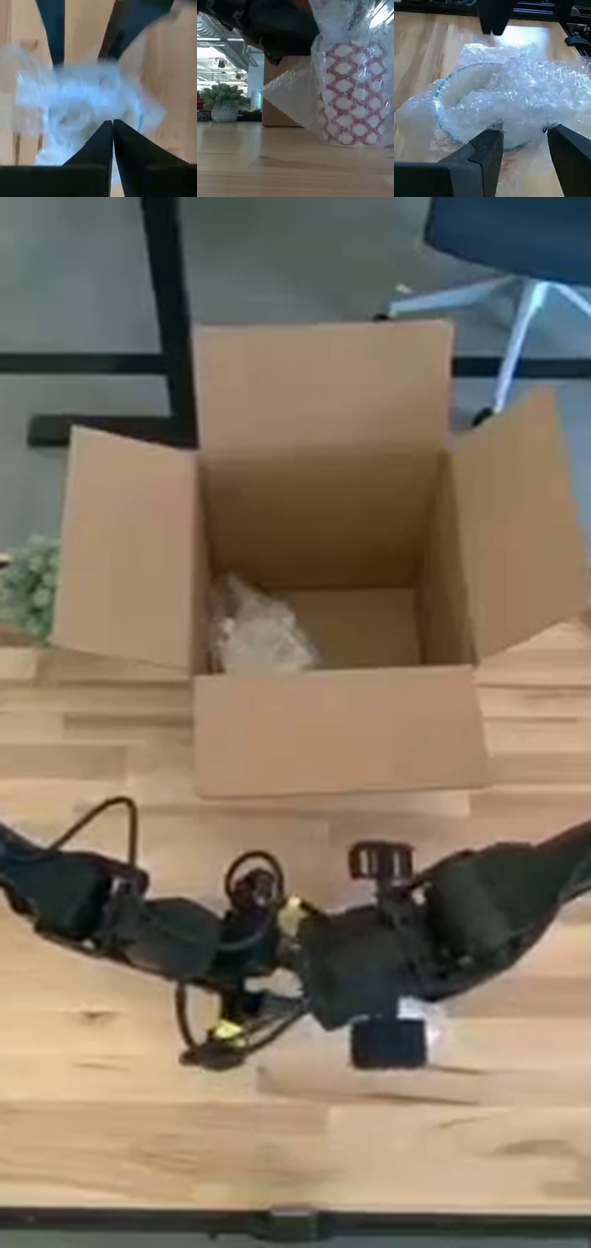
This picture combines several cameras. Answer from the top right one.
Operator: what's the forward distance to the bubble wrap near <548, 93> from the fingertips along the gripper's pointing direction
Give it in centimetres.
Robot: 0.8 centimetres
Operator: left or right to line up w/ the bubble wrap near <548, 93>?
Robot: right
